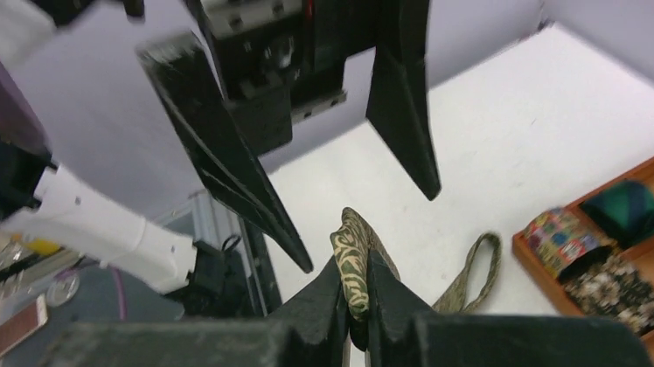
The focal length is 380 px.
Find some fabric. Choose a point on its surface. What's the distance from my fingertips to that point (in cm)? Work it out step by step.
Where the fingertips would meet: at (357, 255), depth ~ 14.9 cm
Fabric: at (623, 209), depth ~ 44.6 cm
Forward = object depth - fingertip depth = 44.6 - 14.9 = 29.7 cm
Right of the fingertips ~ 31.0 cm
Down from the fingertips ~ -1.8 cm
Distance = sqrt(forward**2 + right**2 + down**2) = sqrt(29.7**2 + 31.0**2 + (-1.8)**2) = 43.0 cm
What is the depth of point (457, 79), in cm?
76.2
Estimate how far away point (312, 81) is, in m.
0.220
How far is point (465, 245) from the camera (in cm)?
56.4
